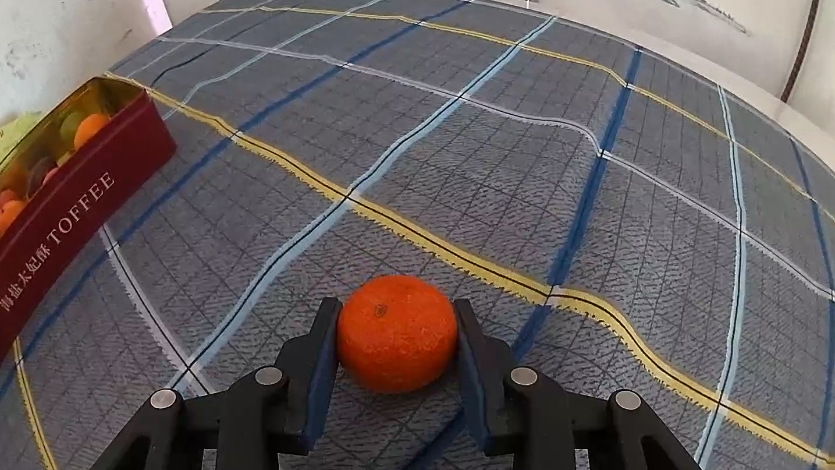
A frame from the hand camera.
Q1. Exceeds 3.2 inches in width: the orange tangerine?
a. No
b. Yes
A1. a.

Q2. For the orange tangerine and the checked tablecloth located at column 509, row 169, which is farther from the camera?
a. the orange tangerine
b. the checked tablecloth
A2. b.

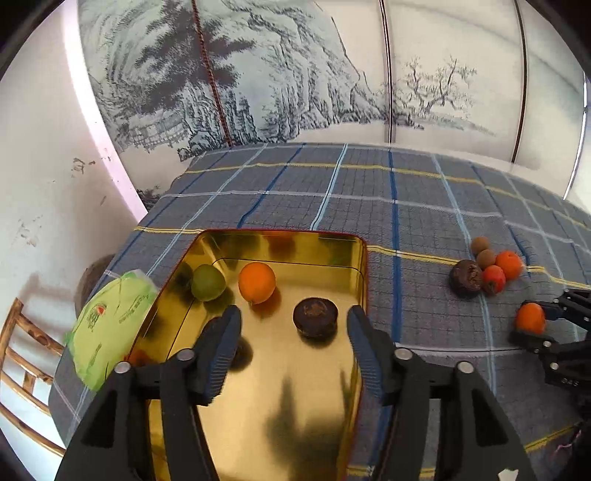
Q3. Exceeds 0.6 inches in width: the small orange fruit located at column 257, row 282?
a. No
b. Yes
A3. b.

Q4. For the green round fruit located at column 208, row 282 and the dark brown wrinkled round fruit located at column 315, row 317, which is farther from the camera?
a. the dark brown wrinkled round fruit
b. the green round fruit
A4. b.

